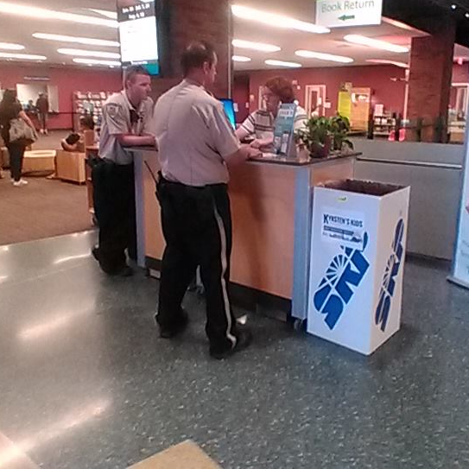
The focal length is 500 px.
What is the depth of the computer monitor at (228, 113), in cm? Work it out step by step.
Edge pixels: (223, 98), (235, 128)
Real size ≈ 24.7 cm
Size in the image = √((235 − 223)² + (128 − 98)²) = 32 px
Distance = focal length × real size ÷ size in the image = 500 × 24.7 ÷ 32 = 385.9 cm
